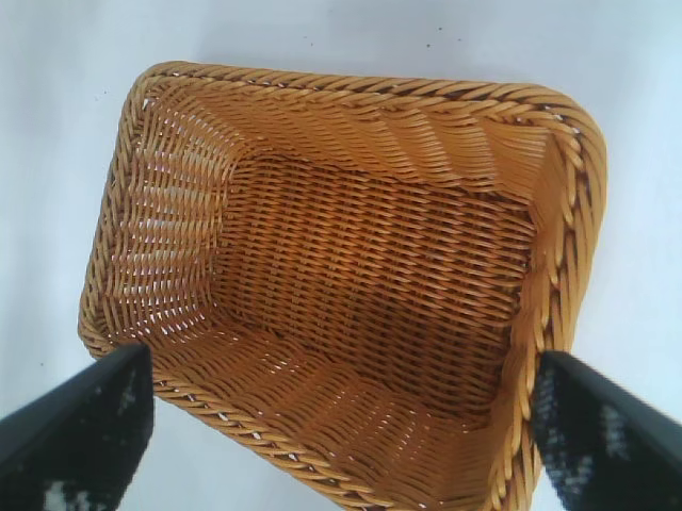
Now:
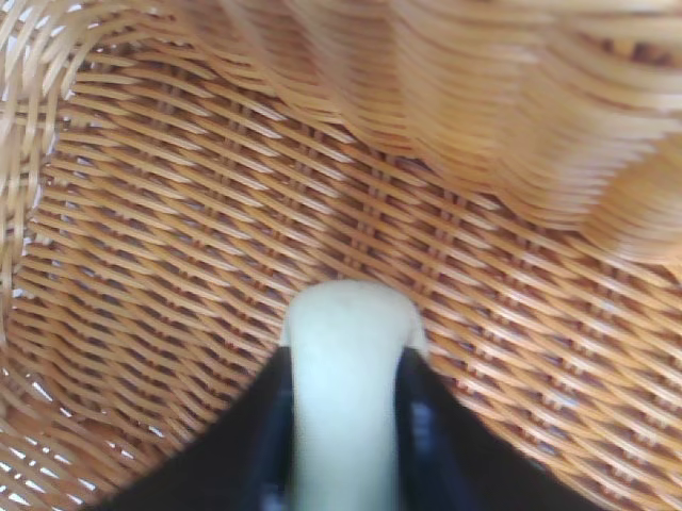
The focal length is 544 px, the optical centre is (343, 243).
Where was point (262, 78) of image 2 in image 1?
[300, 152]
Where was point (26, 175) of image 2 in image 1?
[216, 217]
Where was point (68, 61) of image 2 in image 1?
[231, 167]
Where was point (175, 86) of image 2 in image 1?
[270, 166]
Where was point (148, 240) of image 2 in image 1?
[265, 232]
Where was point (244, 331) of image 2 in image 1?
[305, 262]
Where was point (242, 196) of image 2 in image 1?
[299, 203]
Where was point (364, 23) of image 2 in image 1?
[307, 117]
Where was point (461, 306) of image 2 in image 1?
[389, 225]
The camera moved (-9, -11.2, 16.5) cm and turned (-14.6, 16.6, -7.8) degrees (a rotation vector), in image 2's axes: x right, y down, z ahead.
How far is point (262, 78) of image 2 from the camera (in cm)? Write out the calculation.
In image 1: (300, 152)
Lens distortion: small
With the camera's turn undone = (300, 152) rotated by (14.6, -16.6, 7.8) degrees = (147, -31)
Shift in x = 147 - 262 = -115 px
Pixels from centre = 147 - 343 = -196 px
Depth = (focal length * move right - pixels from centre * move ahead) / shift = (544 * (-9) - (-196) * 16.5) / (-115) = (-4896 - (-3234)) / (-115) = -1662 / (-115) = 14.5 cm
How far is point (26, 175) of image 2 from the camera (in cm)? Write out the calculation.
In image 1: (216, 217)
Lens distortion: small
With the camera's turn undone = (216, 217) rotated by (14.6, -16.6, 7.8) degrees = (35, 27)
Shift in y = 27 - 175 = -148 px
Pixels from centre = 27 - 243 = -216 px
Depth = (focal length * move down - pixels from centre * move ahead) / shift = (544 * (-11.2) - (-216) * 16.5) / (-148) = (-6092.8 - (-3564)) / (-148) = -2528.8 / (-148) = 17.1 cm
